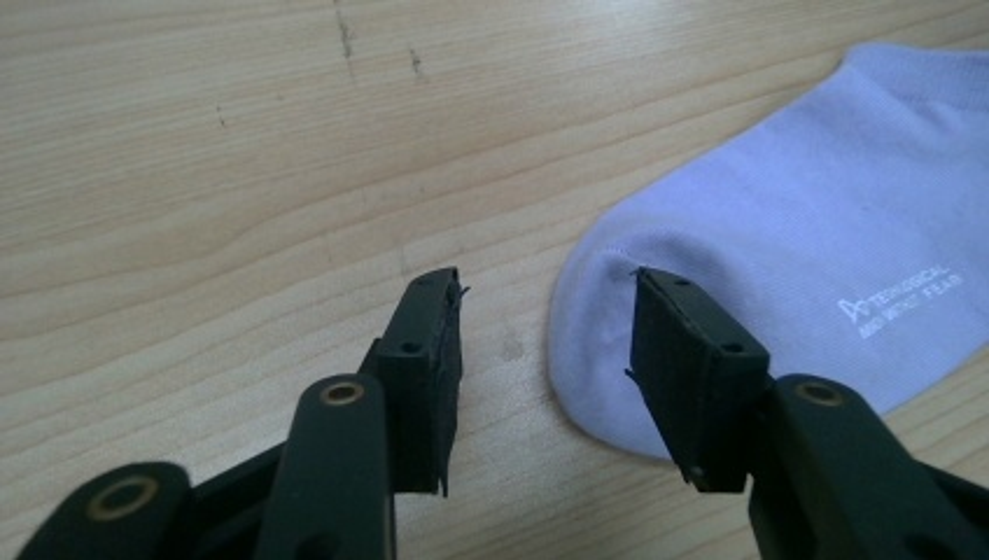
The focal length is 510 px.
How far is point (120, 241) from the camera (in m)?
0.139
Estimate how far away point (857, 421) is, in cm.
6.2
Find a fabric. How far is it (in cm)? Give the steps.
Pixel: (822, 220)
Opposite edges: (721, 147), (893, 408)
Apparent size = sqrt((893 - 721)**2 + (408 - 147)**2) = 313 px
True size ~ 8.2 cm
Depth = focal length * true size / apparent size = 510 * 8.2 / 313 = 13.4 cm
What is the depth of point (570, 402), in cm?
12.0
